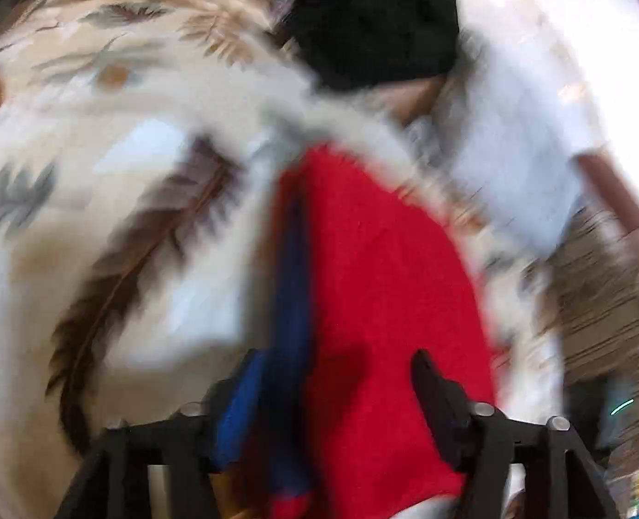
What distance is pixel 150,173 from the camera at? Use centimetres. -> about 14 centimetres
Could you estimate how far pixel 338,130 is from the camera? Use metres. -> about 0.34 metres
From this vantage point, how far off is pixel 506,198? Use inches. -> about 18 inches
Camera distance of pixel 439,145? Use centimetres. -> about 43 centimetres
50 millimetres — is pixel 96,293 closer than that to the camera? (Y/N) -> N
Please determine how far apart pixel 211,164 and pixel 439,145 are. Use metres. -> about 0.40 metres
